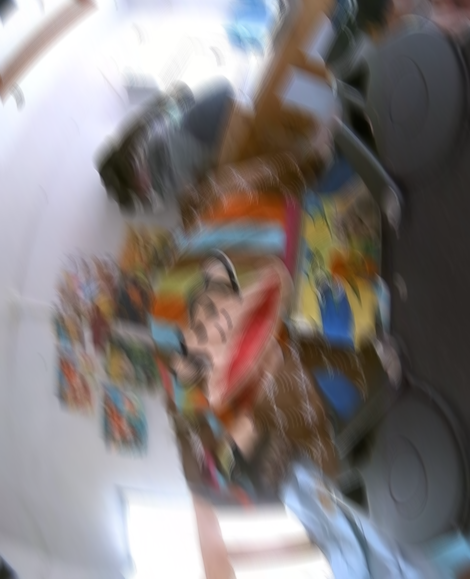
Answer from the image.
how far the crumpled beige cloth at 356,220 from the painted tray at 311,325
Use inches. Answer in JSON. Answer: {"answer_in": 9.4}
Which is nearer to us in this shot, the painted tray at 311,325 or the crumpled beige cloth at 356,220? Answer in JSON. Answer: {"answer": "crumpled beige cloth"}
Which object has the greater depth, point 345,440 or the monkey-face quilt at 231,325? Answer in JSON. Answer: {"answer": "monkey-face quilt at 231,325"}
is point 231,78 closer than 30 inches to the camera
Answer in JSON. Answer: {"answer": false}
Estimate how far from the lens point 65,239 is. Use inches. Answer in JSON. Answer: {"answer_in": 49.9}
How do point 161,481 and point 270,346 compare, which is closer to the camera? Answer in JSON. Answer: {"answer": "point 270,346"}
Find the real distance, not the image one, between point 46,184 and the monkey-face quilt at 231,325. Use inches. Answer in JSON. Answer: {"answer_in": 61.0}
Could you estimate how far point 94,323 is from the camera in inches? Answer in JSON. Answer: {"answer_in": 49.6}
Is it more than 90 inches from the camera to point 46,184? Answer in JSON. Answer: {"answer": false}
